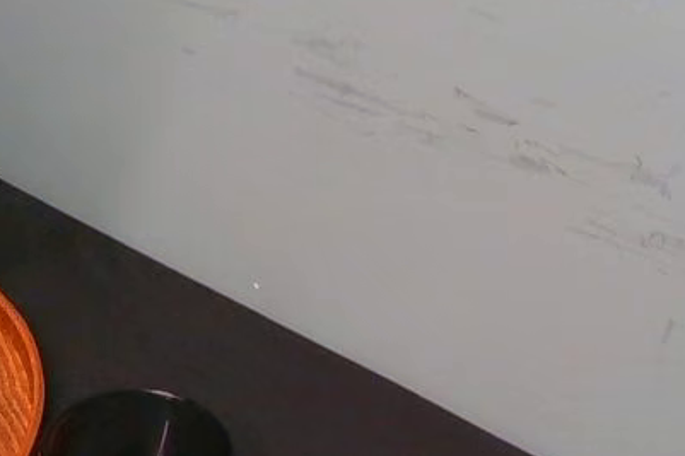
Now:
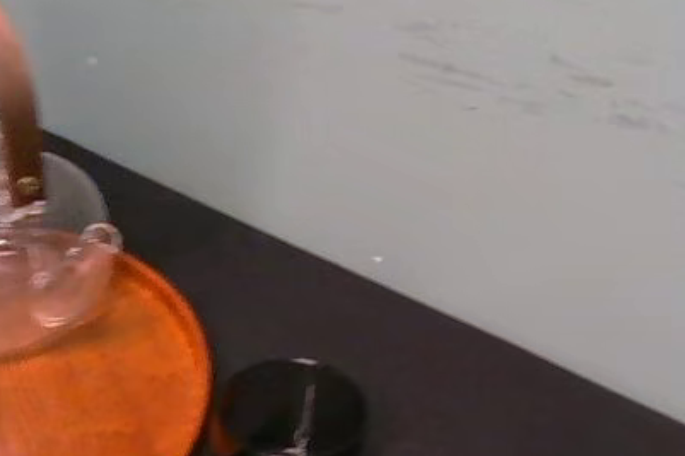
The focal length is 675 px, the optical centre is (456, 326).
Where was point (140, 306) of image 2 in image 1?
out of view
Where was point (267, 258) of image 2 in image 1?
[127, 276]
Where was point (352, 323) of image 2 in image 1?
[221, 353]
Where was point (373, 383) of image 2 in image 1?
[240, 421]
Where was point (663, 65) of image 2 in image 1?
[566, 110]
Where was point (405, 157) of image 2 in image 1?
[293, 179]
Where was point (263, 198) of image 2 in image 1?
[128, 210]
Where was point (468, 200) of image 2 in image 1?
[358, 230]
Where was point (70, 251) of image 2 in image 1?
out of view
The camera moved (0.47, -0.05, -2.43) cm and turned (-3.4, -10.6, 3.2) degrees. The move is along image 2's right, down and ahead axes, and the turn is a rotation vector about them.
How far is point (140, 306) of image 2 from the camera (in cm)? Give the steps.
Same point in image 1: out of view, so can't triangulate
Estimated depth ≈ 41.5 cm
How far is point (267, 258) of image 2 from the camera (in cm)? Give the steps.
Same point in image 1: (127, 276)
Lens distortion: small
With the camera's turn undone = (127, 276) rotated by (3.4, 10.6, -3.2) degrees = (266, 254)
Disparity in y = 254 − 258 = -4 px, too small to triangulate
Estimated depth ≈ 50.1 cm
